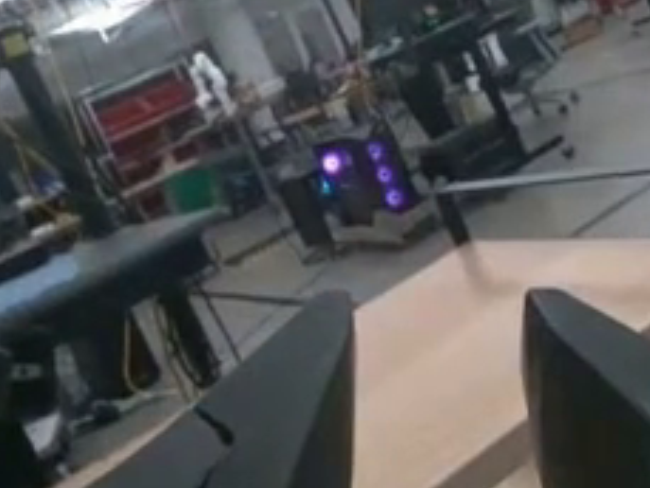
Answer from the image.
Which of point column 472, row 55 and point column 288, row 486 is the camera farther from?
[A] point column 472, row 55 [B] point column 288, row 486
A
For this image, determine the depth of point column 163, row 18.
[A] 2098 cm [B] 453 cm [C] 755 cm [D] 1258 cm
B
In terms of distance from the camera, by what margin does point column 183, row 83 exceed point column 577, row 370?
[A] 217 cm [B] 932 cm [C] 449 cm
C
What's the depth to point column 63, row 202?
[A] 345 cm [B] 162 cm
B
If I drew a straight line from point column 577, row 370 to point column 288, row 486, how long would it be?
[A] 3 cm [B] 6 cm [C] 10 cm [D] 2 cm
A
Check whether the distance from the camera to point column 373, row 89 is below 790 cm.
[A] No [B] Yes
B
Judging from the image, how far is point column 163, row 18 from point column 63, row 202?
[A] 1016 cm [B] 685 cm [C] 311 cm [D] 462 cm
C
